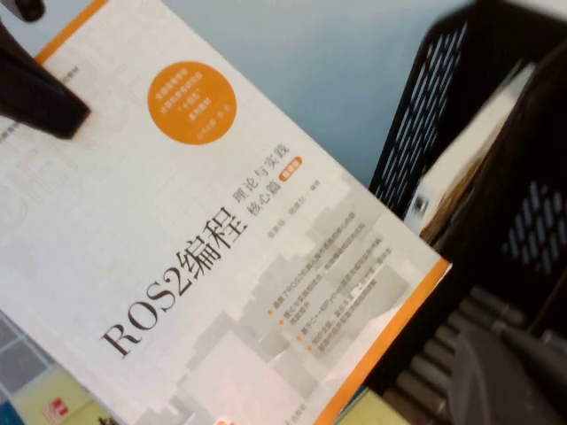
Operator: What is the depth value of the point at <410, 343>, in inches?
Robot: 19.0 in.
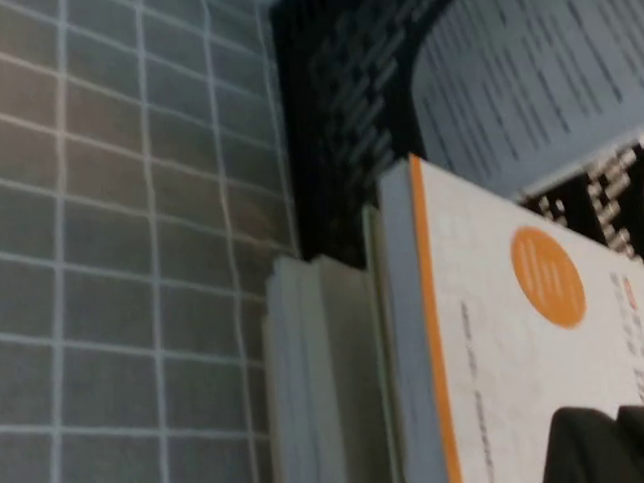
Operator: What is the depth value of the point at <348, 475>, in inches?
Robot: 11.9 in.
